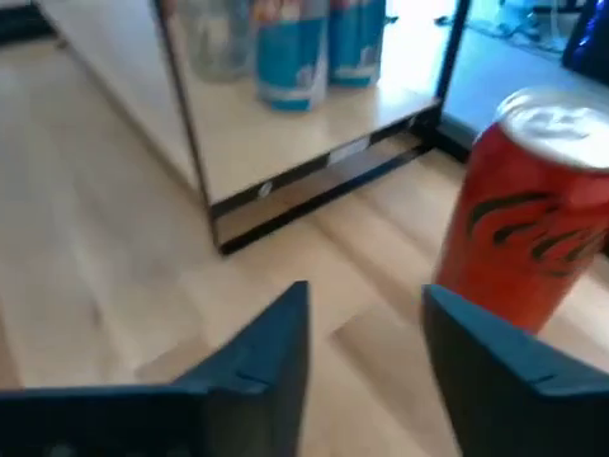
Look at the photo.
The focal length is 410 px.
1. Of the surface at x=24, y=352 and the surface at x=41, y=226, which has the smaller depth?
Going with the surface at x=24, y=352.
2. Please tell me the depth of the surface at x=485, y=89 as seen from the camera. In m, please.
Depth: 2.240m.
3. the depth at the surface at x=428, y=94 in m?
0.325m from the camera.
4. What is the distance between the surface at x=485, y=89 and the surface at x=428, y=94, measured point to point in m?
It comes to 2.228m.
5. How far from the camera would you say the surface at x=302, y=160 is in m?
Its depth is about 0.265m.
6. Give the 3D distance separating the surface at x=41, y=226 and the surface at x=24, y=352. In m, please.
They're about 0.099m apart.
